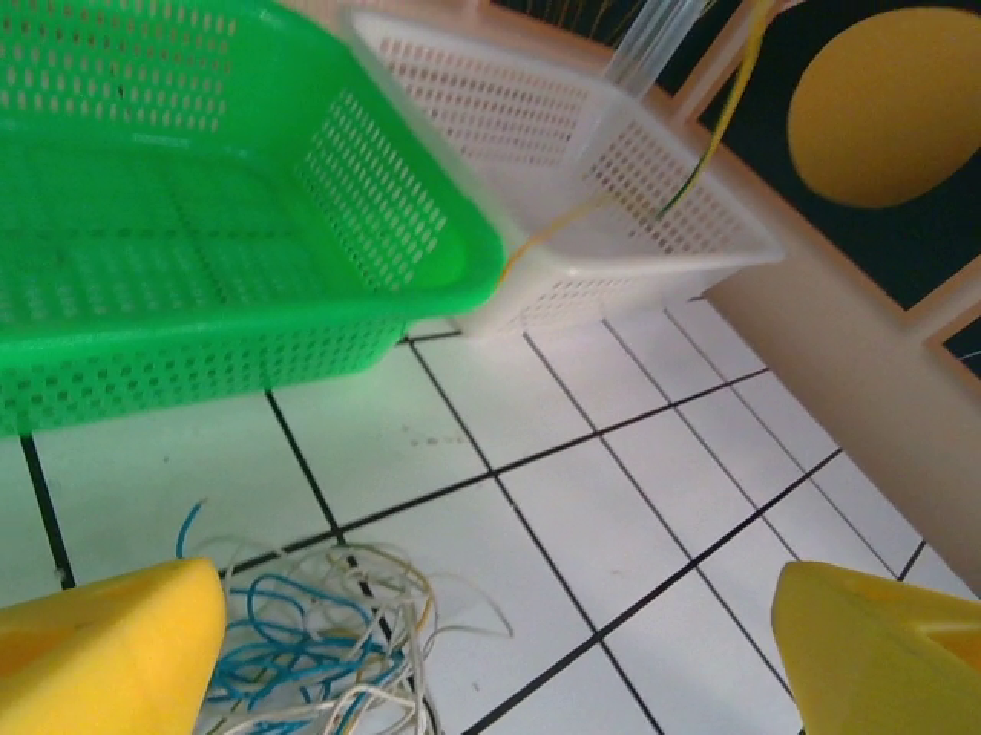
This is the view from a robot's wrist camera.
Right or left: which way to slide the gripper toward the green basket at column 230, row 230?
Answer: Left
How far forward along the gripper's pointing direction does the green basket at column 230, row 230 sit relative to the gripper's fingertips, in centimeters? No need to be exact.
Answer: 29 centimeters
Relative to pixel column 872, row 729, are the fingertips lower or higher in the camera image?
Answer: Higher
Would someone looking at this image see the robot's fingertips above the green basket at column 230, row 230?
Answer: No
